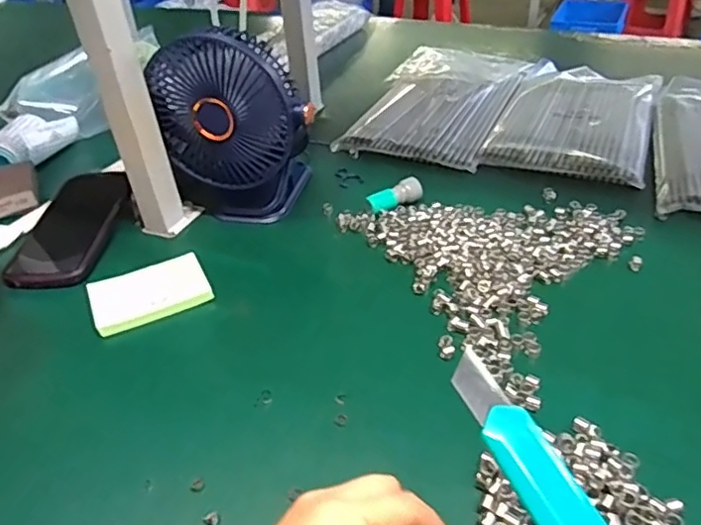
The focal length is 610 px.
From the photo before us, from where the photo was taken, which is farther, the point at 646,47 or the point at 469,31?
the point at 469,31

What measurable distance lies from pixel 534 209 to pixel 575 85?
13.07 inches

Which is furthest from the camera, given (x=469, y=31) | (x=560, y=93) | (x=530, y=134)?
(x=469, y=31)

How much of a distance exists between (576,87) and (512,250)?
40.9 cm

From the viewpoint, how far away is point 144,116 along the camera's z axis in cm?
59.0

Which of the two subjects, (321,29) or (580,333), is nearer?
(580,333)

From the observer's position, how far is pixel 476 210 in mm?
625

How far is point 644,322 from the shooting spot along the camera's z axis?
492mm

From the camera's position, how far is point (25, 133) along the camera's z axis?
786 millimetres

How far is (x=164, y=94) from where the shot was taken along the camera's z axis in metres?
0.586

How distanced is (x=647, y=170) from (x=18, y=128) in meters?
0.771

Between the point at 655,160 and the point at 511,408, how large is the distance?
53.2 centimetres

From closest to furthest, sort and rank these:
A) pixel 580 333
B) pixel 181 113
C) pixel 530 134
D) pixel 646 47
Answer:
pixel 580 333 → pixel 181 113 → pixel 530 134 → pixel 646 47

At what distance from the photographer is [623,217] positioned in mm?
595

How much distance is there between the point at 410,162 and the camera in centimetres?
72.6

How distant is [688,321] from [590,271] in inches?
3.55

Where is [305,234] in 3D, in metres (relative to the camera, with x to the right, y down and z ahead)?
(-0.045, -0.029, 0.626)

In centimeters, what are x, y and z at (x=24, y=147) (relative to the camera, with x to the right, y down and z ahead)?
(-40.0, -14.2, 77.0)

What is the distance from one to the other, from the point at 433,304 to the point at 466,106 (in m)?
0.405

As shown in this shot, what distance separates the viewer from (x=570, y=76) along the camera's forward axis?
88.7 centimetres

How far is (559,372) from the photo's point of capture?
0.446m

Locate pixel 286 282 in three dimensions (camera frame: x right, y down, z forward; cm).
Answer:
(-5.9, 1.9, 56.0)
